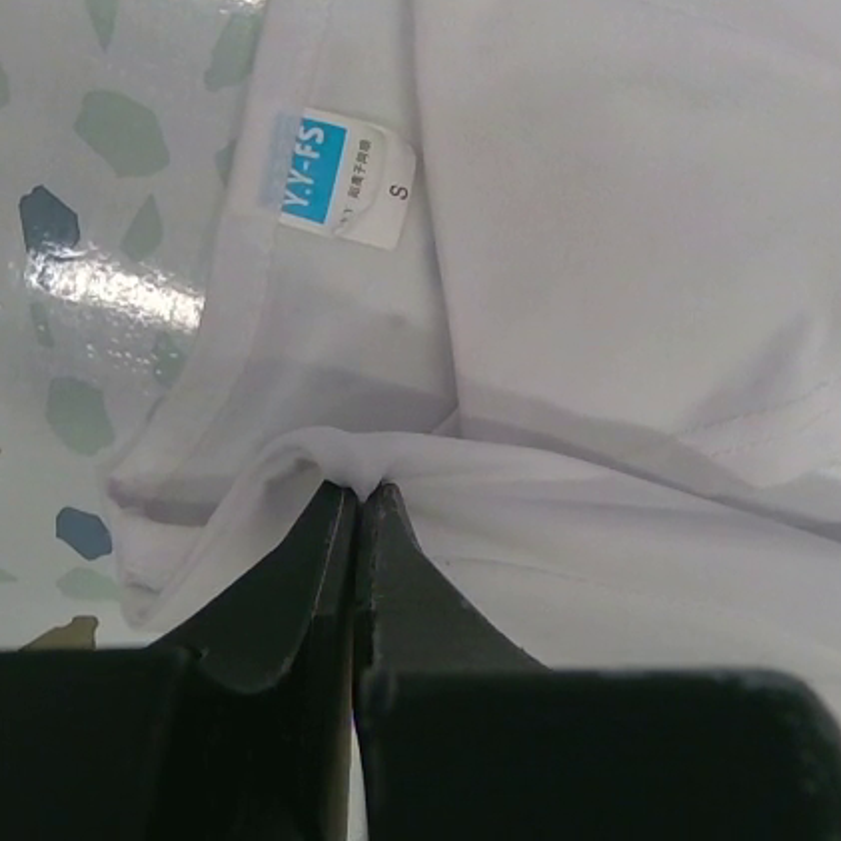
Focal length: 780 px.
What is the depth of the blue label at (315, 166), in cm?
16.7
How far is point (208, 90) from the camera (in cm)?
16.0
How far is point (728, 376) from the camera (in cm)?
18.7
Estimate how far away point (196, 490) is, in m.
0.19
